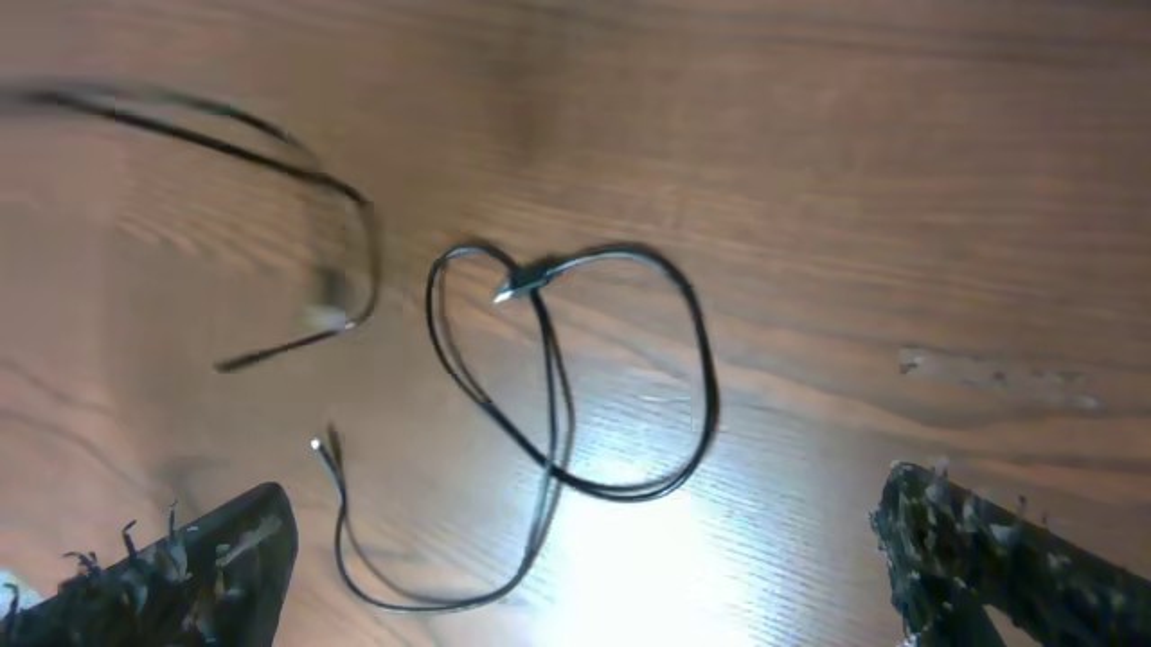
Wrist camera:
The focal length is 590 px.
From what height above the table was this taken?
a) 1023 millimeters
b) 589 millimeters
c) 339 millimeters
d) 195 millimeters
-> c)
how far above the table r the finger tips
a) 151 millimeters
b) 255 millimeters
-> b)
